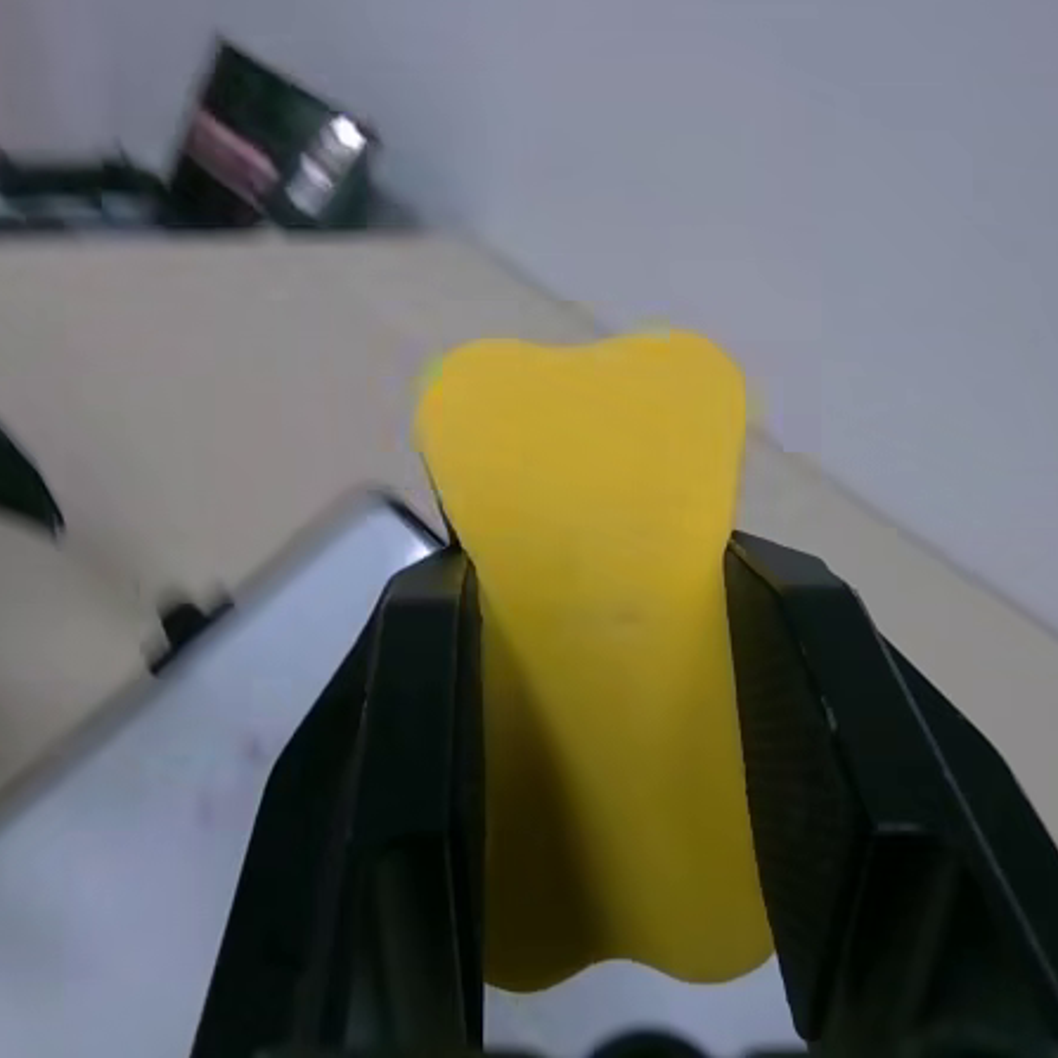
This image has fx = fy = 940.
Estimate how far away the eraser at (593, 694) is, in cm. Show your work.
True size ≈ 6.1 cm
Endpoints: (576, 345), (607, 959)
Size in pixels = √((607 − 576)² + (959 − 345)²) = 615 px
Distance = focal length × true size / size in pixels = 940 × 6.1 / 615 = 9.3 cm
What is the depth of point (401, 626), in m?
0.077
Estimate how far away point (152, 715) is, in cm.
27.7
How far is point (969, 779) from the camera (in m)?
0.065
